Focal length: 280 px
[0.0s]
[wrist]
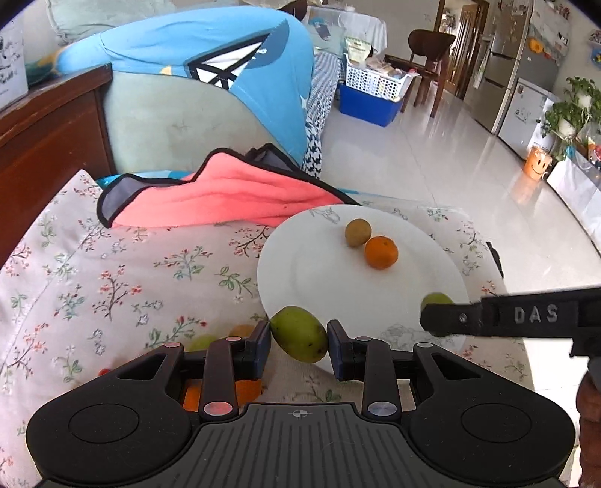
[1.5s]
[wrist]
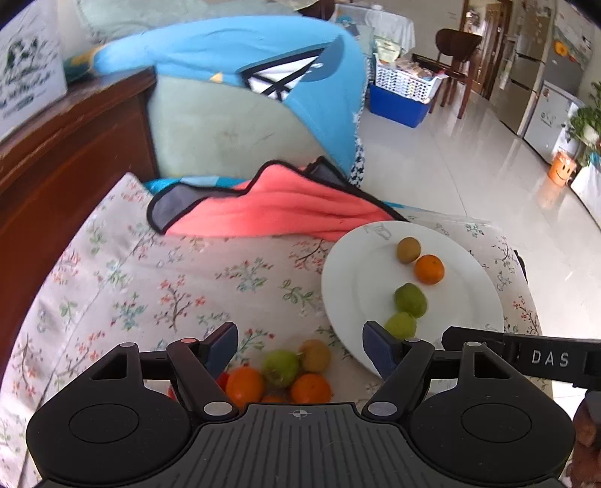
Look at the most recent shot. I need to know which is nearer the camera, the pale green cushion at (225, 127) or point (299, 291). point (299, 291)
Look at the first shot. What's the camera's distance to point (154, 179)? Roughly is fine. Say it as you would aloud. thirty-one centimetres
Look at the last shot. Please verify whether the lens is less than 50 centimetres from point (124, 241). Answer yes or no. yes
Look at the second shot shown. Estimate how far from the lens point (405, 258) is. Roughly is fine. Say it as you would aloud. twenty-nine centimetres
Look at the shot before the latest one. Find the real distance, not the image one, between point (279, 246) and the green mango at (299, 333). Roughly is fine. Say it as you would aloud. thirteen centimetres
